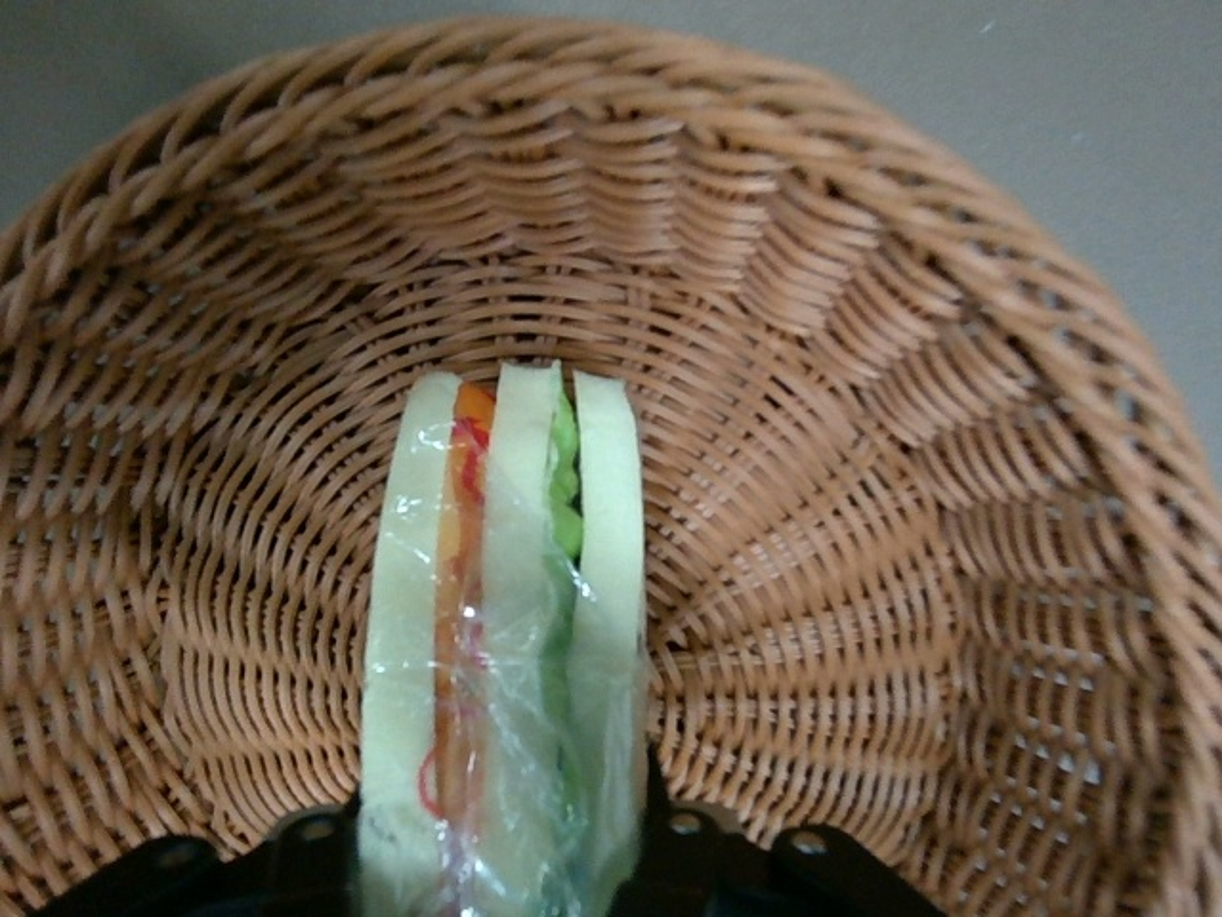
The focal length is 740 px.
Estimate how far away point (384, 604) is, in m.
0.132
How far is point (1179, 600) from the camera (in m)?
0.145
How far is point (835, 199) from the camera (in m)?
0.142
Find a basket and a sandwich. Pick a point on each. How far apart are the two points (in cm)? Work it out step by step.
Basket: pixel (898, 478), depth ~ 18.1 cm
Sandwich: pixel (506, 650), depth ~ 12.9 cm
Gap across the image ~ 9.3 cm
Depth gap = 18.1 - 12.9 = 5.2 cm
Straight-line distance = sqrt(gap across the image**2 + depth gap**2) = sqrt(9.3**2 + 5.2**2) = 10.7 cm
